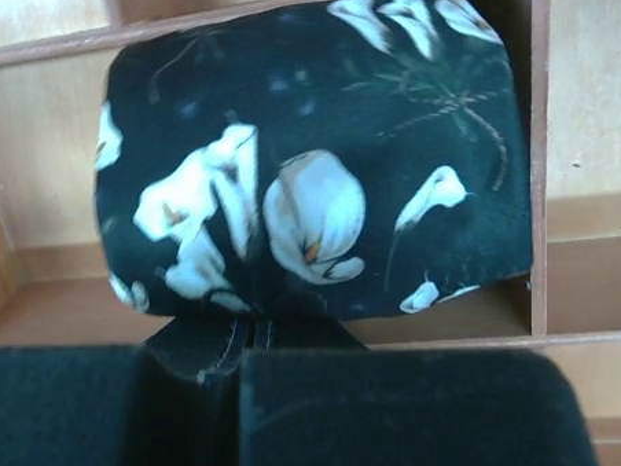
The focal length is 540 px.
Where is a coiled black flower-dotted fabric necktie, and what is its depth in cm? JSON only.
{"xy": [312, 160], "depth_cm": 8.9}
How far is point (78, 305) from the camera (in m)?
0.178
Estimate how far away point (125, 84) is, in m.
0.096
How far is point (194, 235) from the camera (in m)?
0.091
